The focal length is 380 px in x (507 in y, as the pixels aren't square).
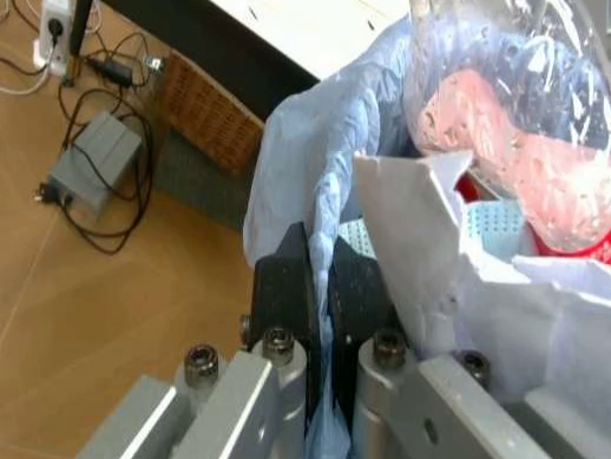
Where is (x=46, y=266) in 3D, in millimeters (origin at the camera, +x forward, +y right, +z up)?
(829, -590, -62)

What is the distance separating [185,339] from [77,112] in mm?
598

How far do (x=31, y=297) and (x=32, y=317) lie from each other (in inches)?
1.44

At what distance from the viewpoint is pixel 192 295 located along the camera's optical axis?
1.007m

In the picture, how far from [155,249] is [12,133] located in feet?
1.364

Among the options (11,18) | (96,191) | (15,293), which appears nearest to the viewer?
(15,293)

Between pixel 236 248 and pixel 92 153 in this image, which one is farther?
pixel 236 248

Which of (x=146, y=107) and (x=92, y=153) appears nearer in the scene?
(x=92, y=153)

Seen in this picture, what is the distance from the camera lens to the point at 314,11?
290 millimetres

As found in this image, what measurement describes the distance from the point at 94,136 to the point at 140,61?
365mm

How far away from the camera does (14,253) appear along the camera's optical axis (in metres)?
0.805

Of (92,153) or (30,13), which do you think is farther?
(30,13)

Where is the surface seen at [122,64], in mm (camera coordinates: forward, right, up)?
(1232, -604, 407)

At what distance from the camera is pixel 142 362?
2.797ft

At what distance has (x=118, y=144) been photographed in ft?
3.443

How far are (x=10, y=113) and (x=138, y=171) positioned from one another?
13.04 inches

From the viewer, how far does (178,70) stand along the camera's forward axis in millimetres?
969

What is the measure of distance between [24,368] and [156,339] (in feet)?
0.885

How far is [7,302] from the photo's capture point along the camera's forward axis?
29.64 inches

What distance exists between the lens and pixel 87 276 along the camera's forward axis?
872mm

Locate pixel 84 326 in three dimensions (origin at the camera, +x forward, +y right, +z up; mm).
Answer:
(817, -495, -162)

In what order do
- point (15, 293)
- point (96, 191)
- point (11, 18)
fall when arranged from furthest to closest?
point (11, 18) > point (96, 191) > point (15, 293)

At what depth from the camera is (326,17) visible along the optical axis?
0.975ft
